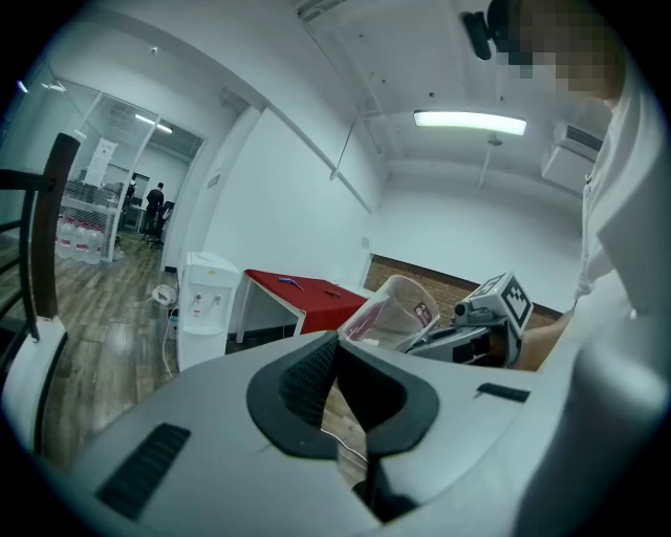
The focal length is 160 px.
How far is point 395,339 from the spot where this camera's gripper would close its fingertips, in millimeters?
72

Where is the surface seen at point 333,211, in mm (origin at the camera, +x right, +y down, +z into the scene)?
(-13, -709, 2013)

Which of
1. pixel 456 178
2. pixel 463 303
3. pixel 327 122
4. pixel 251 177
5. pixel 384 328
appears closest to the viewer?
pixel 384 328

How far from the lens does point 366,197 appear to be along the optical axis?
2.45 m

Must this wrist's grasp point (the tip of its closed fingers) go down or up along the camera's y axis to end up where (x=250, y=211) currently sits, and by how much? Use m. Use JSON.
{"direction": "up", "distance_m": 0.498}

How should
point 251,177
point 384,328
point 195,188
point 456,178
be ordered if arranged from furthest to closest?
point 456,178 → point 195,188 → point 251,177 → point 384,328

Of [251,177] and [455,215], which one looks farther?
[455,215]

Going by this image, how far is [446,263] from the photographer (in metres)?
2.23

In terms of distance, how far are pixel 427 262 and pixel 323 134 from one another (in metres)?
2.34

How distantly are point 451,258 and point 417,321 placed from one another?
8.920 feet

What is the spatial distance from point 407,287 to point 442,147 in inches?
120.45

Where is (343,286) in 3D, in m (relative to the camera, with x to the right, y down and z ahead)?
(0.120, 0.306, 2.232)

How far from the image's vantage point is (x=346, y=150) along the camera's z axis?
176.2cm

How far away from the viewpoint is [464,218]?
214.5 centimetres

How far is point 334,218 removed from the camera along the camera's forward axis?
2.07 metres

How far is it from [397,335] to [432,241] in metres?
2.75

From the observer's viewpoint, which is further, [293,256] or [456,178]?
[456,178]

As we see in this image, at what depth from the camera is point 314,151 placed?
1473 mm

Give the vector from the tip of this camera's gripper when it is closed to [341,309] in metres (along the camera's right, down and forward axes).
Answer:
(0.040, 0.285, 1.062)

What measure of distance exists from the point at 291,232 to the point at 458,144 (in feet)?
9.07

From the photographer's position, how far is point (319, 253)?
200.9 centimetres

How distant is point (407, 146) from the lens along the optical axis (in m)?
2.23

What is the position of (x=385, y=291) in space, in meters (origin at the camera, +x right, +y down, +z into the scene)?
(0.056, 0.029, 0.171)

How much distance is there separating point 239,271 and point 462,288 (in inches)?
119.93

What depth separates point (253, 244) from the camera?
1.29 meters

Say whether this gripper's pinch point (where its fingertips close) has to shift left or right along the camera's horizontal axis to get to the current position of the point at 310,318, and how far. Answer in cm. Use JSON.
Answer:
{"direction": "left", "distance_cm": 15.0}
